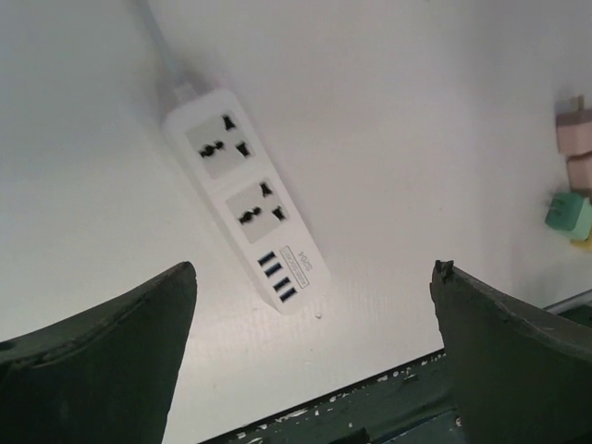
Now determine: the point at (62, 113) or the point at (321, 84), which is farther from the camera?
point at (321, 84)
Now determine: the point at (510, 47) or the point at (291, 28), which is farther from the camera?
point at (510, 47)
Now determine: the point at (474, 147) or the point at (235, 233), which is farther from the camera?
point at (474, 147)
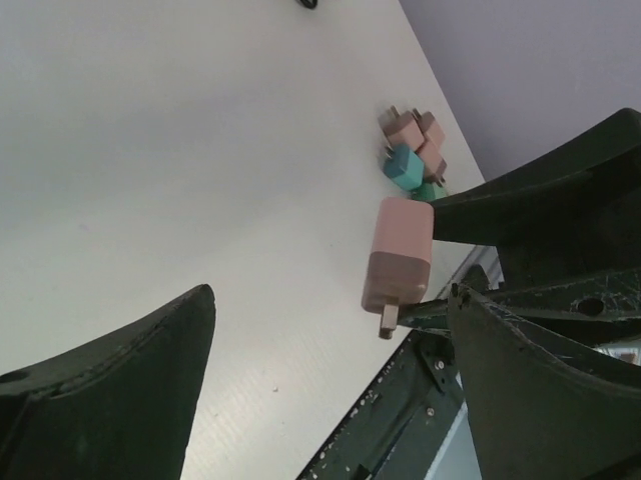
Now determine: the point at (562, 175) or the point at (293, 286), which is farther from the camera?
point at (293, 286)
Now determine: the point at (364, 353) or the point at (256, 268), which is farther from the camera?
point at (364, 353)
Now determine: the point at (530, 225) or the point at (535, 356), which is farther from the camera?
point at (530, 225)
